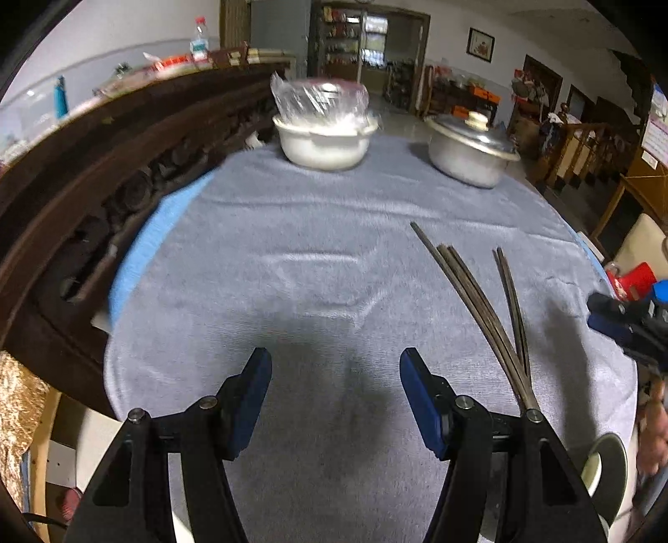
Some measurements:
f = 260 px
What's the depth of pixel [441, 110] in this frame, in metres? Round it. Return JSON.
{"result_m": 3.10}
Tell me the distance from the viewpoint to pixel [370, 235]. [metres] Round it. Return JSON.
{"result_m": 0.30}
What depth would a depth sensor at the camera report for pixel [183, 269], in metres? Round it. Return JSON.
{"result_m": 0.25}
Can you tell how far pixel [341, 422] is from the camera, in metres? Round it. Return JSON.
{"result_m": 0.17}
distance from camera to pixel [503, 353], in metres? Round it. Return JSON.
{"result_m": 0.21}
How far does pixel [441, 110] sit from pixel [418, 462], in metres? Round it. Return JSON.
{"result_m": 4.49}
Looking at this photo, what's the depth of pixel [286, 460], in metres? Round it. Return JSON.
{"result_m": 0.15}
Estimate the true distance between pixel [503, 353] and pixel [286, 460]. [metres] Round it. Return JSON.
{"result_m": 0.22}
